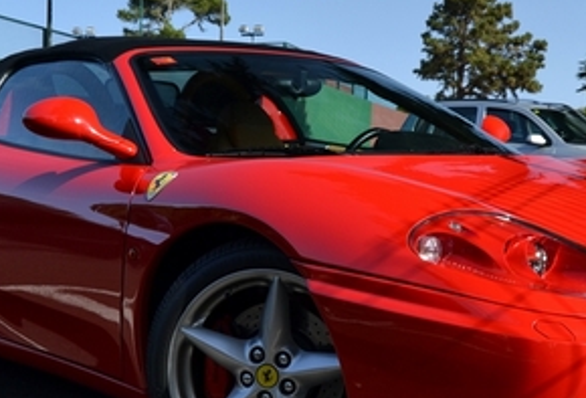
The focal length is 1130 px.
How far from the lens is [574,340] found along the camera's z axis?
7.21 feet

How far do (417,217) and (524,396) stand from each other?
1.63 feet

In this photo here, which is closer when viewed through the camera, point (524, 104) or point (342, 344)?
point (342, 344)

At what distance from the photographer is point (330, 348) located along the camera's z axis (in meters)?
2.60

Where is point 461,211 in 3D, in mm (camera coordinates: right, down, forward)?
(383, 28, 2542)

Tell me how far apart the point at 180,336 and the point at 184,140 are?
64 centimetres

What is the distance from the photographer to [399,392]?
235 cm

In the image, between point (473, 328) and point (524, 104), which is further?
point (524, 104)

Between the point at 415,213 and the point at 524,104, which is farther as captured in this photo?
the point at 524,104

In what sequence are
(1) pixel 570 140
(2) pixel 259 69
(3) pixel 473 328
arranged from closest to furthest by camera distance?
1. (3) pixel 473 328
2. (2) pixel 259 69
3. (1) pixel 570 140

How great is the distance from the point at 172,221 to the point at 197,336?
309mm

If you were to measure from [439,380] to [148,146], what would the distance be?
1.23 metres

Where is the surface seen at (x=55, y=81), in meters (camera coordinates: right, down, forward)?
(-0.78, -0.38, 3.78)

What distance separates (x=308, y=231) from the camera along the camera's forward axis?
8.40 ft

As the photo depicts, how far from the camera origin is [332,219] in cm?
256

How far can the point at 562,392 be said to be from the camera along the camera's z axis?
2.19 meters

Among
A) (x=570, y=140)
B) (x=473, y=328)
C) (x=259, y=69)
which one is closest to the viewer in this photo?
(x=473, y=328)

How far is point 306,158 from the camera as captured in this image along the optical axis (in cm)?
296

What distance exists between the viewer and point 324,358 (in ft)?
8.43

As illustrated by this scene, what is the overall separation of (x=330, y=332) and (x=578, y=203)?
0.83 meters

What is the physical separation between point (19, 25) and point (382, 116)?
21.6 m

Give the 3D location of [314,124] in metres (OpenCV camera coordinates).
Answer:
(0.07, -0.24, 3.59)

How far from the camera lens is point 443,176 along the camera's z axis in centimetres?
288
